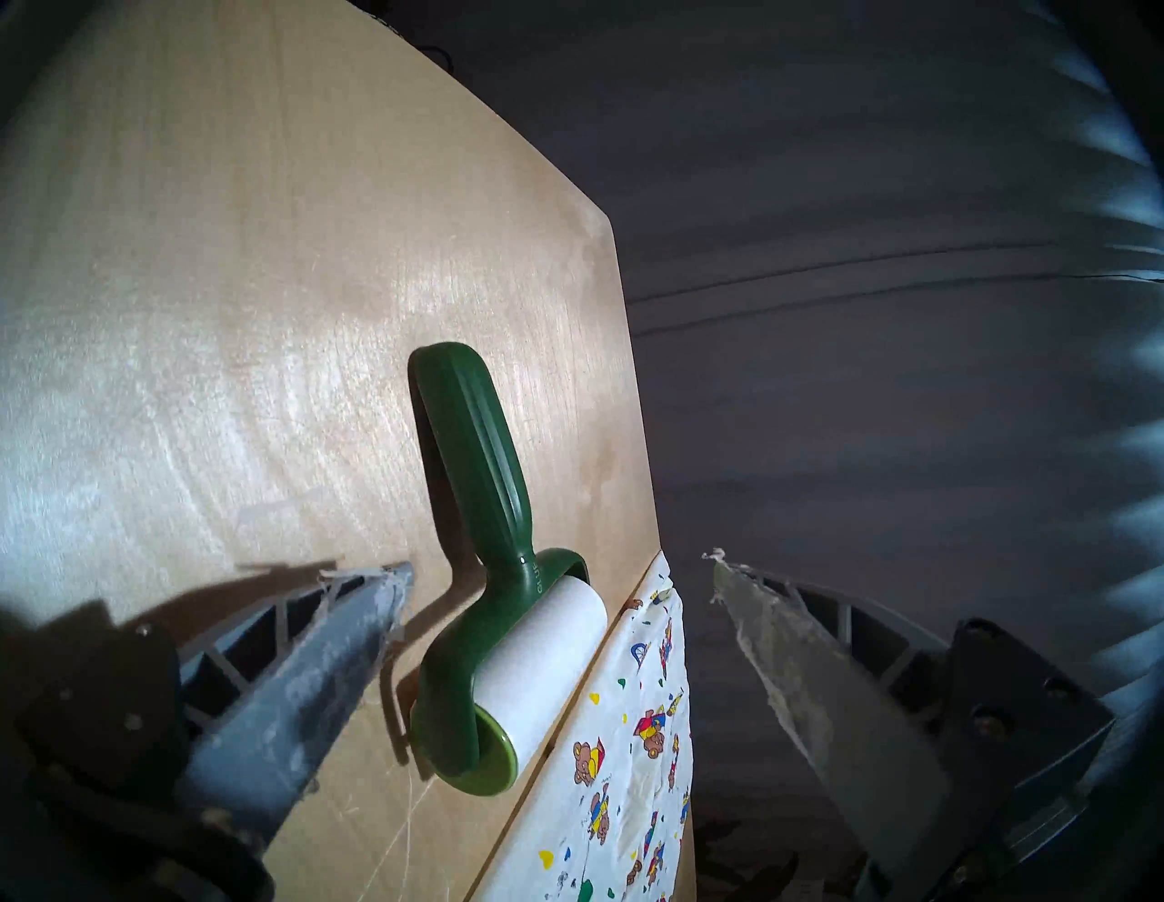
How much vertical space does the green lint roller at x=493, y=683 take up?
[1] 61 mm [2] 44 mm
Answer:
2
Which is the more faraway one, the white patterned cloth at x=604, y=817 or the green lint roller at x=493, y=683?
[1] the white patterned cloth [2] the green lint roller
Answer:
1
